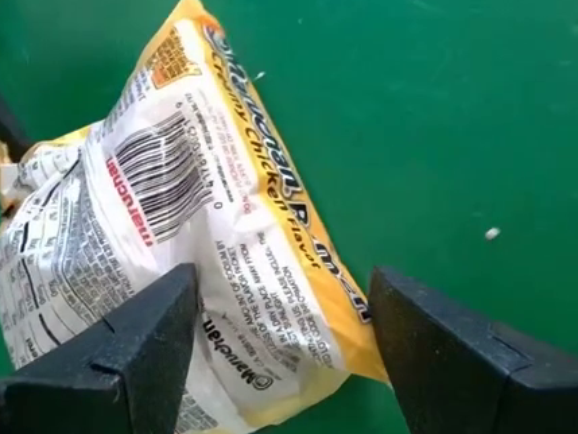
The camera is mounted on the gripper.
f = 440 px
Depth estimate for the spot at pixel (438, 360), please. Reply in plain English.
The spot at pixel (438, 360) sits about 7.9 centimeters away.
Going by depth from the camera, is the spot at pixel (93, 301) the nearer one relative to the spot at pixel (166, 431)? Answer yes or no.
No.
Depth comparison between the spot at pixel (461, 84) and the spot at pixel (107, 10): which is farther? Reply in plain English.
The spot at pixel (107, 10), it's more distant.
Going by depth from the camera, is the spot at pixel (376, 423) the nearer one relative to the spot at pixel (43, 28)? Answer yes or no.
Yes.
